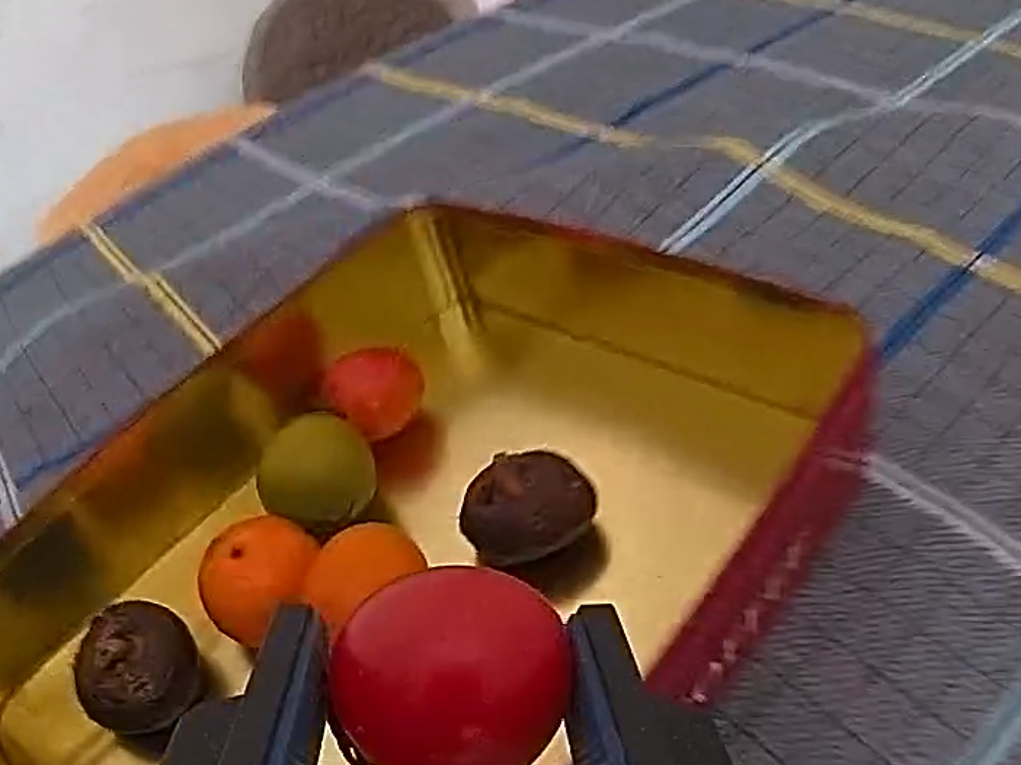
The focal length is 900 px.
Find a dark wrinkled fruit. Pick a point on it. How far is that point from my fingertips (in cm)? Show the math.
Where the fingertips would meet: at (454, 649), depth ~ 12.9 cm
Dark wrinkled fruit: at (533, 505), depth ~ 23.5 cm
Ahead = object depth - fingertip depth = 23.5 - 12.9 = 10.6 cm
Right of the fingertips ~ 2.1 cm
Down from the fingertips ~ -0.9 cm
Distance = sqrt(ahead**2 + right**2 + down**2) = sqrt(10.6**2 + 2.1**2 + (-0.9)**2) = 10.8 cm
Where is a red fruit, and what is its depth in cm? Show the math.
Pixel: (451, 662)
Edge pixels: (329, 682), (570, 682)
Span in pixels = 570 - 329 = 241 px
Actual span ~ 3.1 cm
Depth = focal length * actual span / span in pixels = 900 * 3.1 / 241 = 11.6 cm
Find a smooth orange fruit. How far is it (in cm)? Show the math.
Pixel: (258, 565)
Edge pixels: (213, 620), (293, 524)
Span in pixels = sqrt((293 - 213)**2 + (620 - 524)**2) = 125 px
Actual span ~ 3.5 cm
Depth = focal length * actual span / span in pixels = 900 * 3.5 / 125 = 25.2 cm
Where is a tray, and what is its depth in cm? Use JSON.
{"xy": [710, 400], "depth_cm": 27.0}
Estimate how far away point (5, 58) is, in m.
1.389
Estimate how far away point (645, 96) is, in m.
0.444
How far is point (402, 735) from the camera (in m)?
0.104
